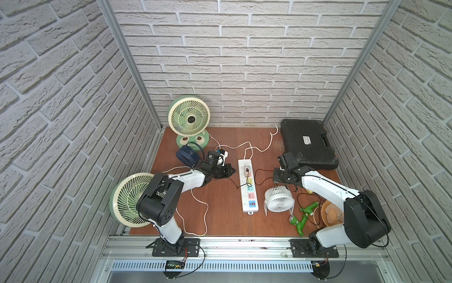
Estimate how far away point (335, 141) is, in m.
1.122
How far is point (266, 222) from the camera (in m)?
0.828
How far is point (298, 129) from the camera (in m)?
1.126
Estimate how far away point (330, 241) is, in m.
0.596
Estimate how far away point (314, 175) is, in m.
0.606
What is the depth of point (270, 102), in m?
1.110
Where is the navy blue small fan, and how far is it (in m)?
(187, 155), 0.924 m
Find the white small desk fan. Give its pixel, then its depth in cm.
(278, 199), 77.1 cm
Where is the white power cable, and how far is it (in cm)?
(194, 234), 78.0 cm
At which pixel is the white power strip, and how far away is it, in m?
(249, 203), 0.857 m
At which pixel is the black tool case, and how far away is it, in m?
(307, 136), 1.079 m
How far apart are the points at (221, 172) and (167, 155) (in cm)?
44.6
